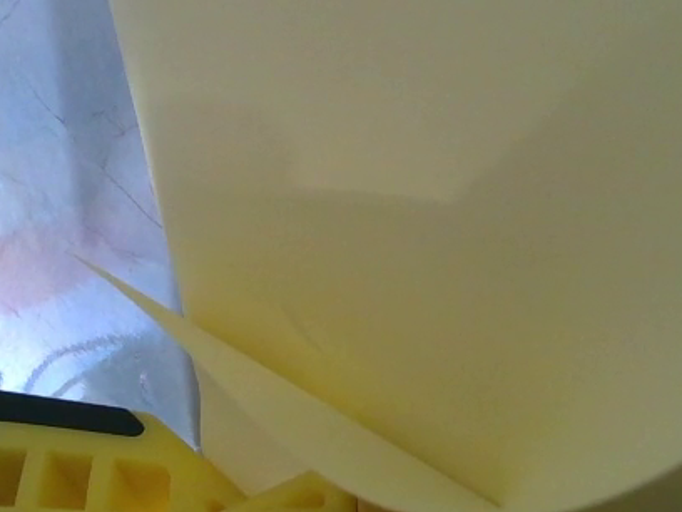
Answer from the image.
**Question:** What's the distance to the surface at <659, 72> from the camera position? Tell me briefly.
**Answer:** Looks like 45 millimetres.

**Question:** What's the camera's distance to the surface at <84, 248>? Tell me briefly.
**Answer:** 143 millimetres.

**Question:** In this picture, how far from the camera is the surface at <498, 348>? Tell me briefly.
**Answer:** 65 millimetres or so.

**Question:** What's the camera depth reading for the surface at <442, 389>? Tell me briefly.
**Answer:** Close to 73 millimetres.

